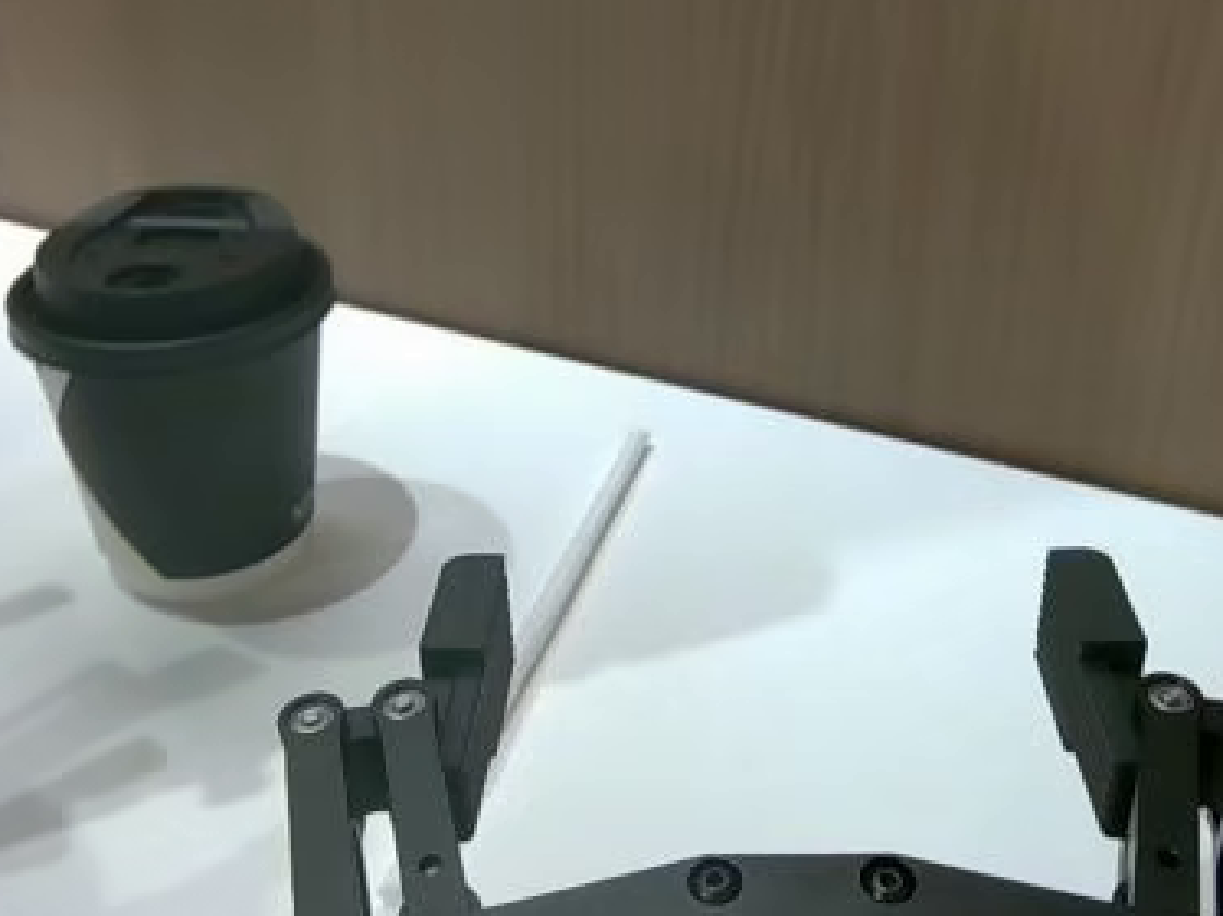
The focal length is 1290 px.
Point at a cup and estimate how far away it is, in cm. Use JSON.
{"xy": [174, 381], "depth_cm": 34.5}
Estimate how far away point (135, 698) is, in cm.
35.6
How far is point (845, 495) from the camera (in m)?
0.462
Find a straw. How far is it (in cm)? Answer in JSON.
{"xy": [577, 557], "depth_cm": 41.7}
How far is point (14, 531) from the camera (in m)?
0.420
